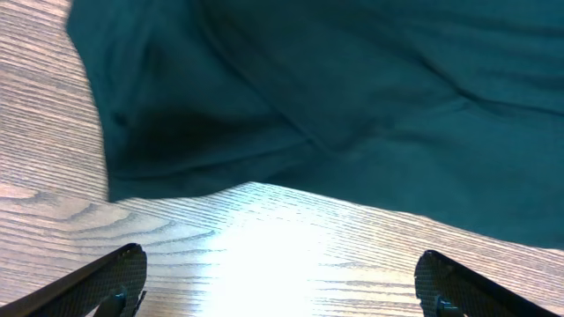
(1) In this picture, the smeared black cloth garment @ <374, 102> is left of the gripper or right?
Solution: Right.
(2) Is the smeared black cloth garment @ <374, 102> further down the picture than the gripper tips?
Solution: Nope.
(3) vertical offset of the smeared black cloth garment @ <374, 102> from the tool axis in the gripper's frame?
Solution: 2.1 centimeters up.
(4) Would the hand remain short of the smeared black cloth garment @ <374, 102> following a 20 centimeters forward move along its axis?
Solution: Nope.
